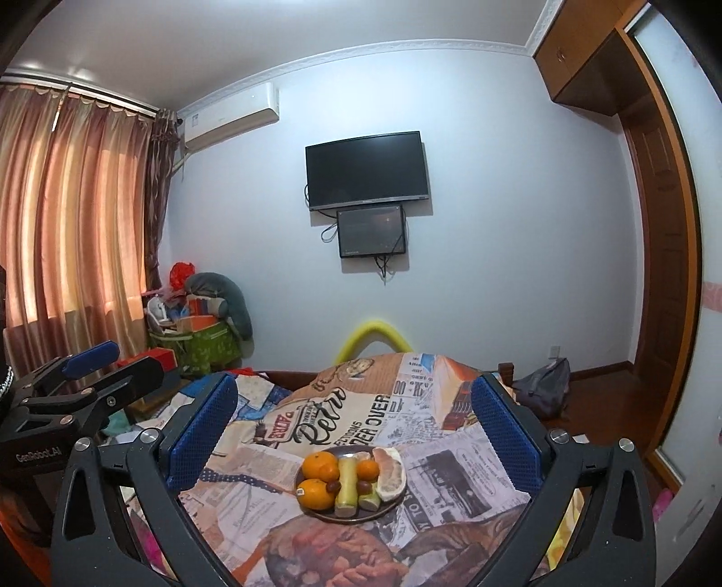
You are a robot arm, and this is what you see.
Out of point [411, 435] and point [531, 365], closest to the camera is point [411, 435].
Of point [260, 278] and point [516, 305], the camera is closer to point [516, 305].
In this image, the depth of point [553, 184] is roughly 1.35 meters.
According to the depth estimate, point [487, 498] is 0.34 meters from the camera.
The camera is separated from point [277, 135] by 1.66 meters.
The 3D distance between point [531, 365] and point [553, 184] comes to 1.22 meters.
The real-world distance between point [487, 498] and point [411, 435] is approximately 0.24 meters.
